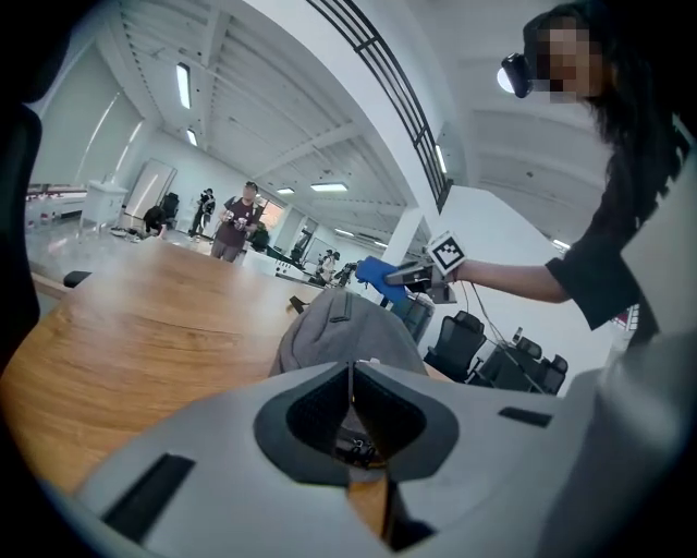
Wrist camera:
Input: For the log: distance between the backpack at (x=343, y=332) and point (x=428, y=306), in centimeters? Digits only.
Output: 230
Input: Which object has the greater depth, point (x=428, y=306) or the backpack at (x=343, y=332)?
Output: point (x=428, y=306)
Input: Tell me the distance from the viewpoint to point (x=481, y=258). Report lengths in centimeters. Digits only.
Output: 240
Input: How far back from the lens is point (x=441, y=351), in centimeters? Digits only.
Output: 172
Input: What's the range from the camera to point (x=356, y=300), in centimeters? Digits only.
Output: 39
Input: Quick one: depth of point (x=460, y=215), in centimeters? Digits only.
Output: 281
